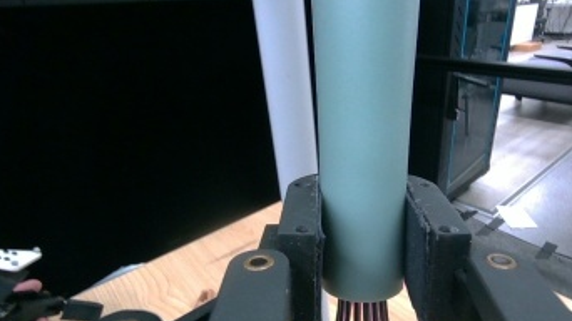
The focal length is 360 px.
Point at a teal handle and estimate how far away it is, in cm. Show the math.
Pixel: (365, 136)
Edges: (318, 148), (408, 148)
Apparent size = 408 - 318 = 90 px
Actual size ~ 2.2 cm
Distance from the camera = focal length * actual size / apparent size = 360 * 2.2 / 90 = 8.8 cm
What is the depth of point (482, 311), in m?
0.065
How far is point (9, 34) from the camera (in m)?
0.825
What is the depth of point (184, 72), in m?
1.121
